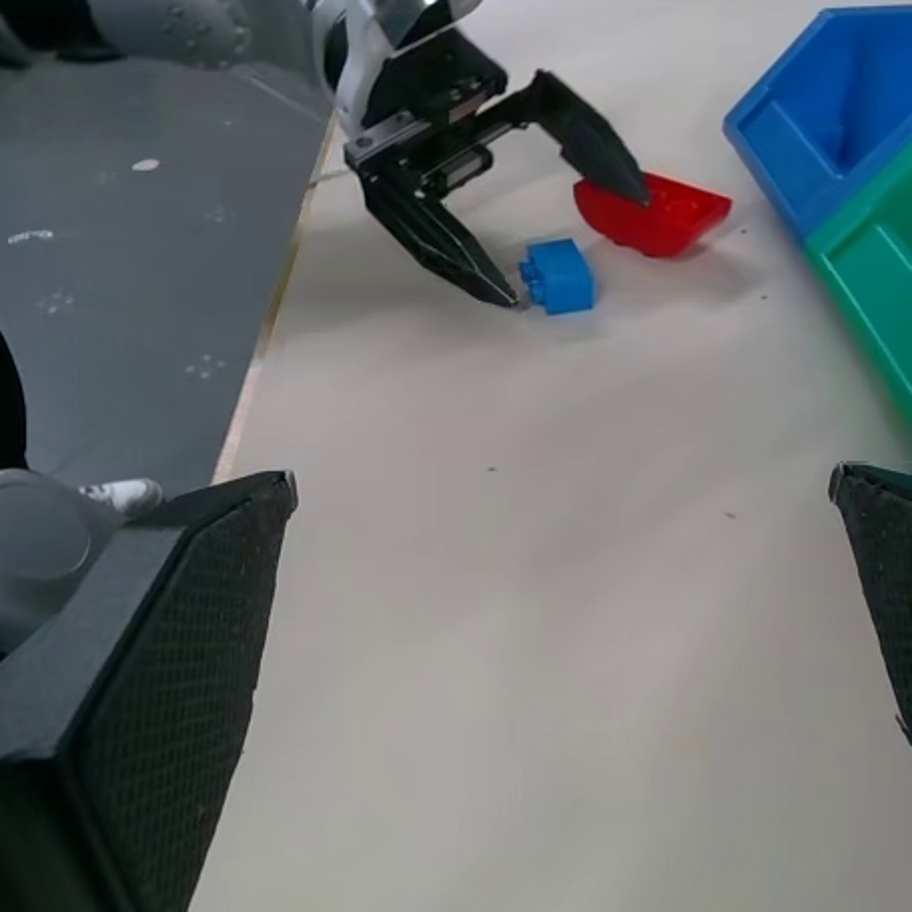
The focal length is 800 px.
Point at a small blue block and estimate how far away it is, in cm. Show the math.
Location: (556, 271)
Opposite edges: (551, 243), (564, 312)
Size in pixels = √((564 - 551)² + (312 - 243)²) = 70 px
Actual size ≈ 2.9 cm
Distance = focal length · actual size / size in pixels = 800 · 2.9 / 70 = 33.1 cm
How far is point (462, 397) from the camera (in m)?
0.281
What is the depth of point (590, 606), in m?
0.213
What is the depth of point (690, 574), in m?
0.219
